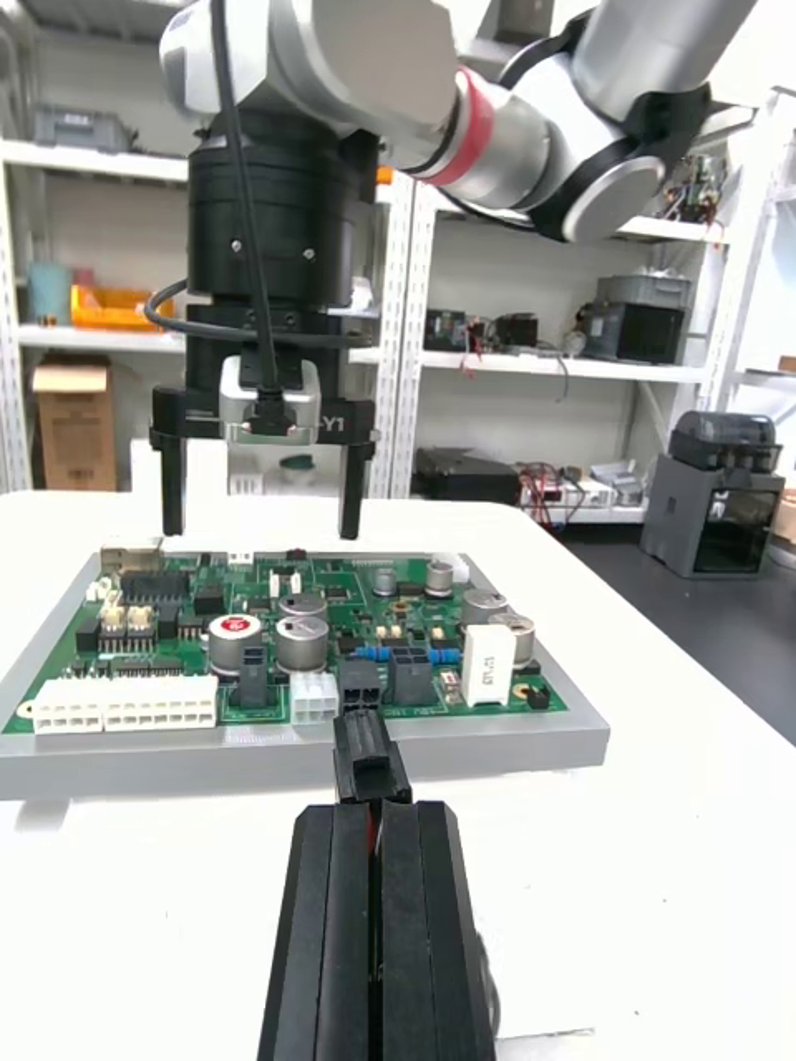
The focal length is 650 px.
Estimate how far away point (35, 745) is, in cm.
18.5
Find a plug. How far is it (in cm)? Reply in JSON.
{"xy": [370, 770], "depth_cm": 12.2}
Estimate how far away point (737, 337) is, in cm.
283.4
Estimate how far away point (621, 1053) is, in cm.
26.0
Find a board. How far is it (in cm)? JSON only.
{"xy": [166, 637], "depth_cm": 25.5}
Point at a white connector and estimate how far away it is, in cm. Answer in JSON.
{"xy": [317, 697], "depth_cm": 20.3}
